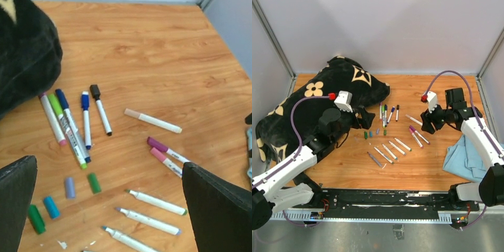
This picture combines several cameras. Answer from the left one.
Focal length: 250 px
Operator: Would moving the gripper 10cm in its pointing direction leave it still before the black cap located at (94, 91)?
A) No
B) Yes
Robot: B
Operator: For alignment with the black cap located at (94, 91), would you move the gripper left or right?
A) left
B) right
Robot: A
